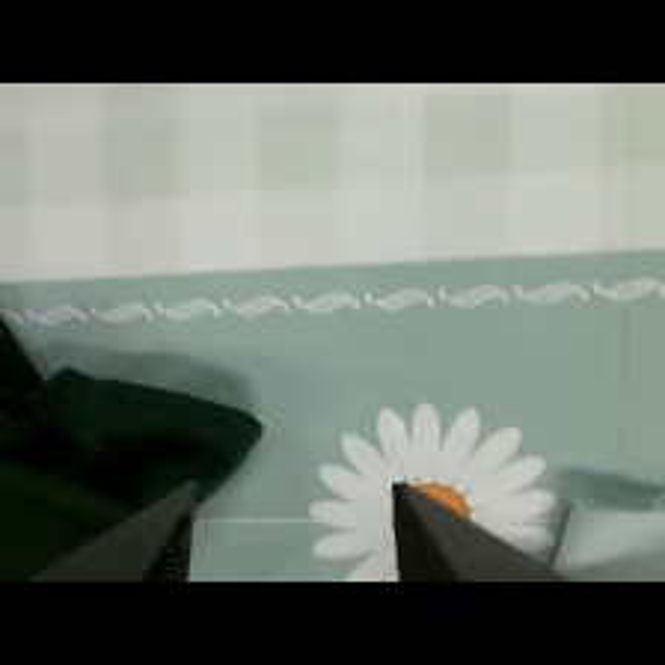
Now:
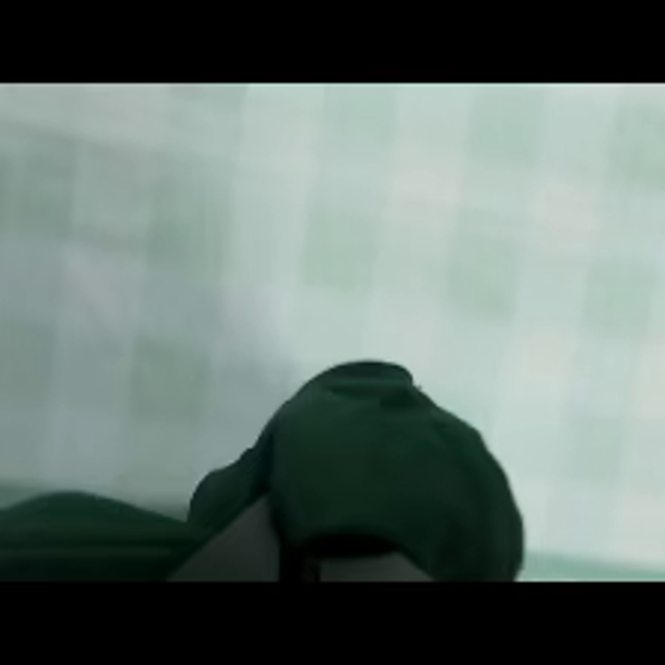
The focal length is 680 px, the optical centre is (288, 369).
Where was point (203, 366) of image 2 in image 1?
[192, 134]
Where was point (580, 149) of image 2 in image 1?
out of view
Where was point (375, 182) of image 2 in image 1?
out of view
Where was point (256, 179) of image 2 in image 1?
out of view
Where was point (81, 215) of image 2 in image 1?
out of view
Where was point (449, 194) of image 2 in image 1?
out of view
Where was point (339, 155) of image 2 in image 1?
out of view
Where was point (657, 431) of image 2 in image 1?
out of view
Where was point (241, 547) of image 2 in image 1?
on the gripper
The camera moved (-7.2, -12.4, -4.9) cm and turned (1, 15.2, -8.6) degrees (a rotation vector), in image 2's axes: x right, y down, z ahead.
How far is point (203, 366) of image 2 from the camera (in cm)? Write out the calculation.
In image 1: (192, 134)
Lens distortion: small
Without the rotation = (192, 134) rotated by (-1, -15.2, 8.6) degrees = (37, 105)
Shift in y = 105 - 366 = -261 px
Pixels from centre = 105 - 369 = -264 px
Depth = (focal length * move down - pixels from centre * move ahead) / shift = (680 * (-12.4) - (-264) * (-4.9)) / (-261) = (-8432 - 1293.6) / (-261) = -9725.6 / (-261) = 37.3 cm
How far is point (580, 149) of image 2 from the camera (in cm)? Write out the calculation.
In image 1: out of view, so can't triangulate
Estimated depth: about 38.6 cm
